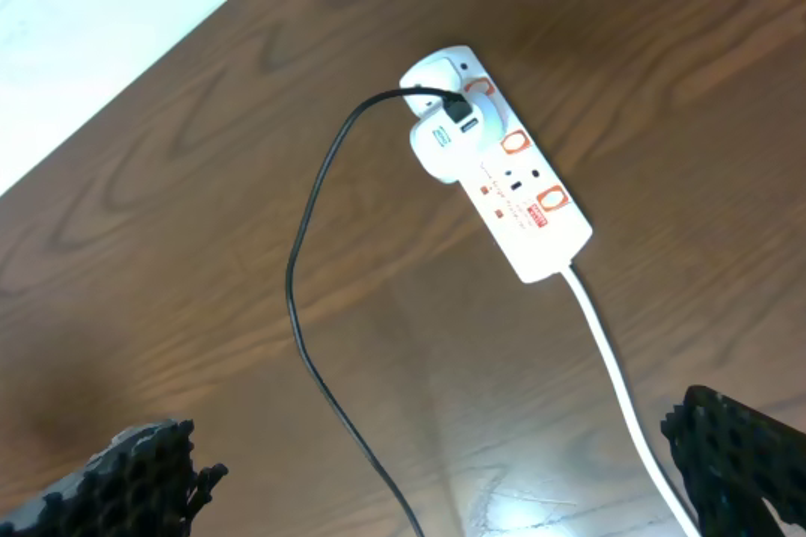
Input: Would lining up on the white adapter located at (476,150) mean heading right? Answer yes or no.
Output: yes
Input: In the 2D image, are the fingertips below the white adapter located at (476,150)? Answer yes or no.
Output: yes
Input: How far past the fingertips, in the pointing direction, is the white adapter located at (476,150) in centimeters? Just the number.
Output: 29.2
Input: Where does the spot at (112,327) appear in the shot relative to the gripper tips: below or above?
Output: above
